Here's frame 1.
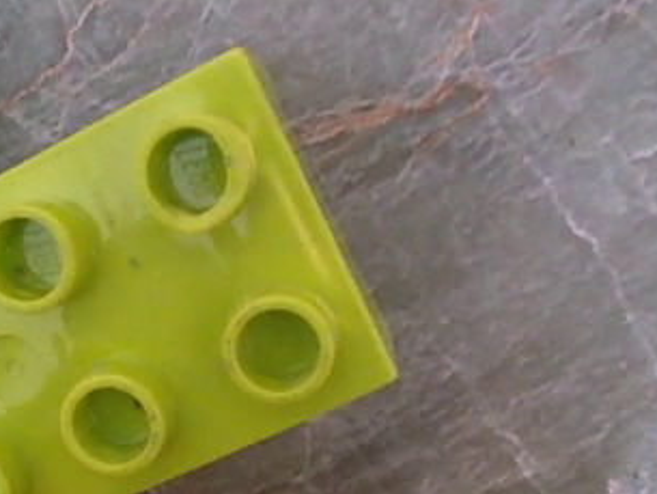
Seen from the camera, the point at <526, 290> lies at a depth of 0.091m.
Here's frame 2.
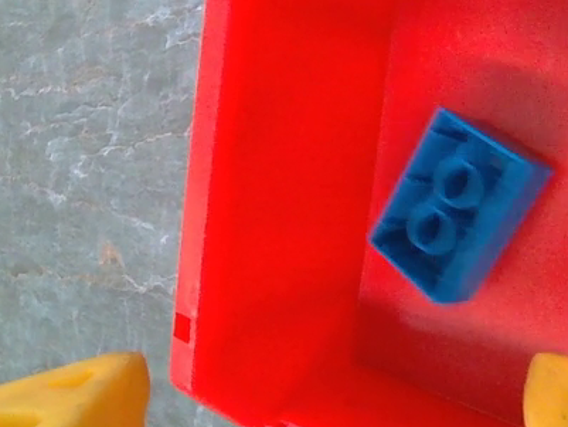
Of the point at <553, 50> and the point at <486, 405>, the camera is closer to the point at <553, 50>.
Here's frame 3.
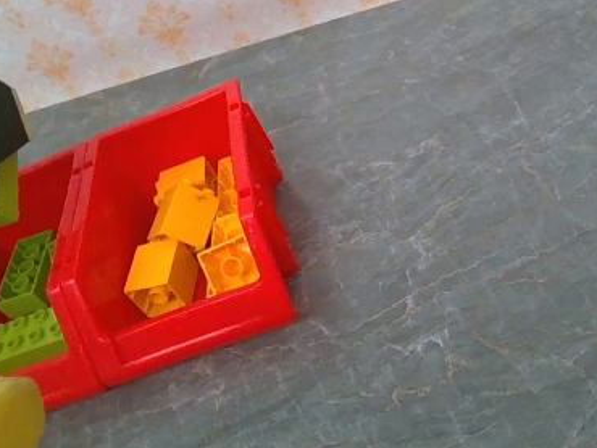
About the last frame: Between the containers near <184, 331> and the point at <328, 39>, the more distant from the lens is the point at <328, 39>.
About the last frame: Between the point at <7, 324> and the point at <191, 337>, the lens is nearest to the point at <191, 337>.
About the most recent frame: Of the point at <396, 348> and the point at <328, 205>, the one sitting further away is the point at <328, 205>.
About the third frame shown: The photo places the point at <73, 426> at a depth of 0.415m.
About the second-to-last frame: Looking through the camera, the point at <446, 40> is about 0.174m away.
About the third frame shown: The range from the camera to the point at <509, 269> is 0.358m.
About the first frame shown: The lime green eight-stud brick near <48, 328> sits 0.072m from the camera.
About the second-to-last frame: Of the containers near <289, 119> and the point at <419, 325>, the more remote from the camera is the point at <419, 325>.
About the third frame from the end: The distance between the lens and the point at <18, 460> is 0.073m.
